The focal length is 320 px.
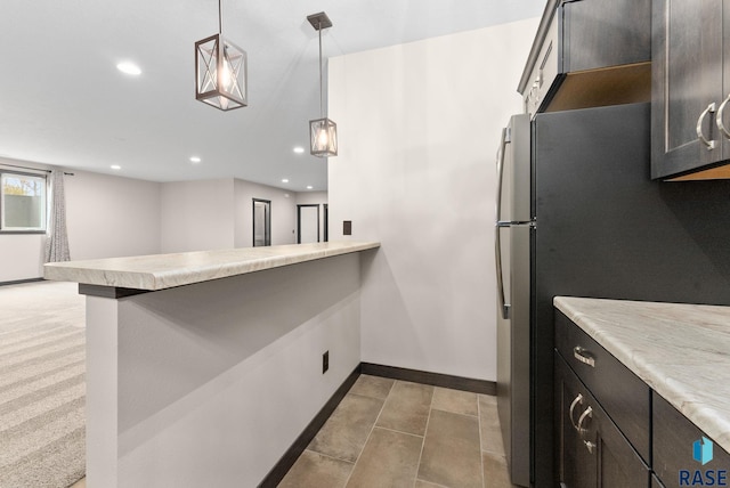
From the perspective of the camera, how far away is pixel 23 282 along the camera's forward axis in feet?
20.4

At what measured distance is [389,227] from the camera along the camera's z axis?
2436 millimetres

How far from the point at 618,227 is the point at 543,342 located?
1.77 ft

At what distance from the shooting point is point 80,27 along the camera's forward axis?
2.14 meters

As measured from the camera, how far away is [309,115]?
3809 mm

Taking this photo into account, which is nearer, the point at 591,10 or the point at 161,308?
the point at 161,308

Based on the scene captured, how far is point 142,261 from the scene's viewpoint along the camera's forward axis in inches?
36.0

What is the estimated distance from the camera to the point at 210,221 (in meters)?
8.38

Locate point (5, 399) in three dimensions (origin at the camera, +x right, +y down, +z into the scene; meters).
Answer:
(-2.33, 1.01, 2.04)

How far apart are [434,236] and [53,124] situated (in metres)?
5.10

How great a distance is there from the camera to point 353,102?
2.53 metres

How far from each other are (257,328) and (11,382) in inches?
94.4

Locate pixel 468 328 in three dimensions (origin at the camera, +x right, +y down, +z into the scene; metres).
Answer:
(0.74, 0.61, 2.26)

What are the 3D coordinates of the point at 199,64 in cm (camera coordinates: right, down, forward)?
(-70, -76, 133)

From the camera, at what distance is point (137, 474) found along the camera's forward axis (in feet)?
2.74

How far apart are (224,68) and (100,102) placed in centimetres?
319

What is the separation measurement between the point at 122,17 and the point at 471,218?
105 inches

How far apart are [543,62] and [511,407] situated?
1645 millimetres

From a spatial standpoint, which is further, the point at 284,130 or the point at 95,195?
the point at 95,195

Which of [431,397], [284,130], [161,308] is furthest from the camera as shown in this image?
[284,130]

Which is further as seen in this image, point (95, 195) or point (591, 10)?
point (95, 195)

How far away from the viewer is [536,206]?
131 cm

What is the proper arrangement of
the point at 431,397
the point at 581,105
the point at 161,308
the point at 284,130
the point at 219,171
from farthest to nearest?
the point at 219,171 → the point at 284,130 → the point at 431,397 → the point at 581,105 → the point at 161,308
